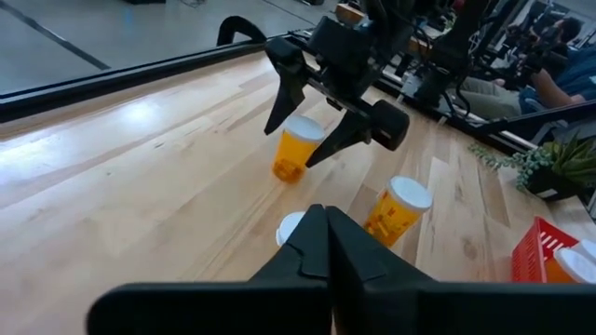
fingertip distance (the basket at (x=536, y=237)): 344 millimetres
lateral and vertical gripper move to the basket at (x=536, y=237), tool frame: right by 254 millimetres, down by 130 millimetres
